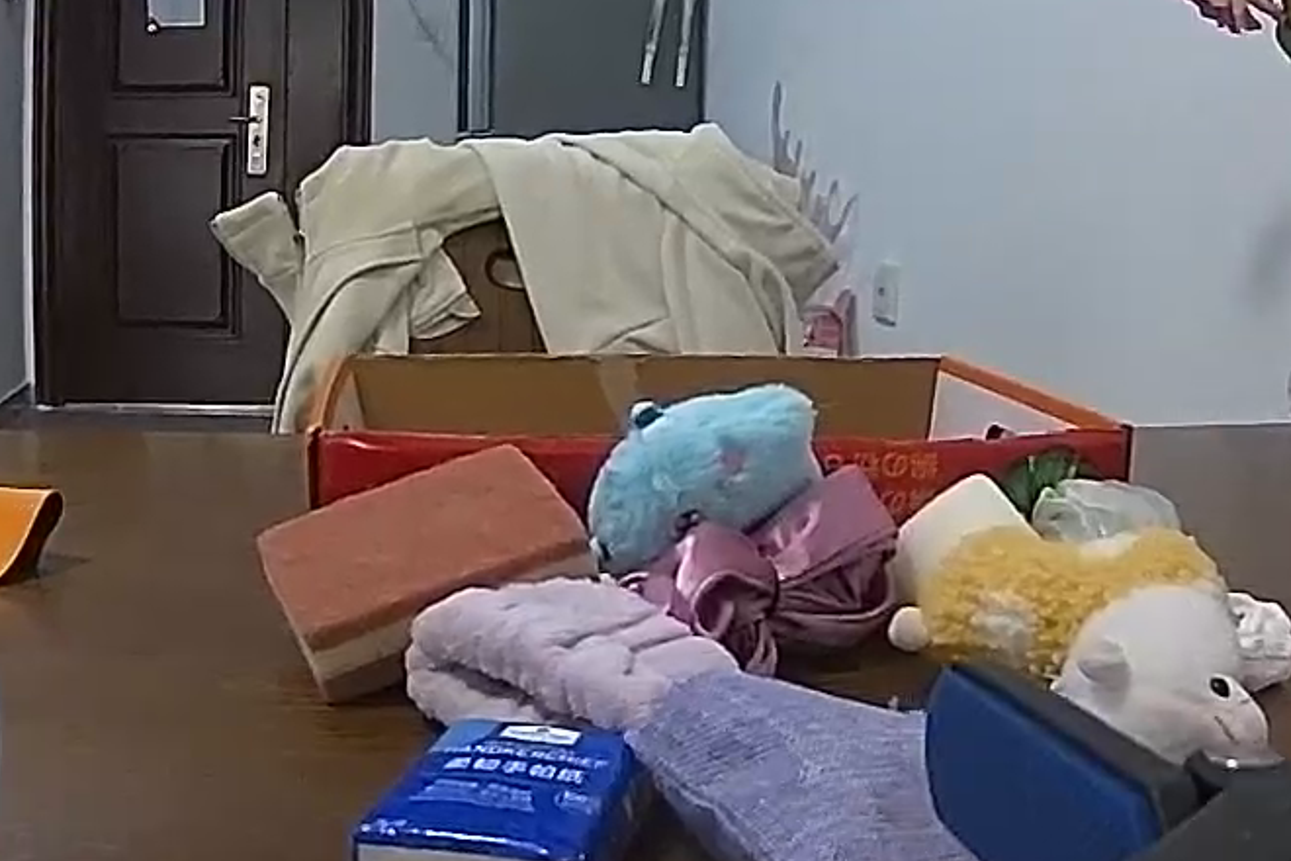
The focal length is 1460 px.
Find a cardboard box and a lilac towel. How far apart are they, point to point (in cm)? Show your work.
Cardboard box: at (433, 394), depth: about 75.9 cm
Lilac towel: at (574, 650), depth: about 40.0 cm
Offset in the image plane: about 7.1 cm
Depth offset = 75.9 - 40.0 = 35.9 cm
Straight-line distance = sqrt(offset in the image plane^2 + depth offset^2) = sqrt(7.1^2 + 35.9^2) = 36.6 cm
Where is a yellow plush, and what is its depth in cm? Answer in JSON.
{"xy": [1010, 597], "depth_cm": 43.5}
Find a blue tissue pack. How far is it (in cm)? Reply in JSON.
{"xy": [509, 828], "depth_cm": 31.1}
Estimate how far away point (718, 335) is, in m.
1.406
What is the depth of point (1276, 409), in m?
1.158
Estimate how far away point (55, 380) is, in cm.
506.2
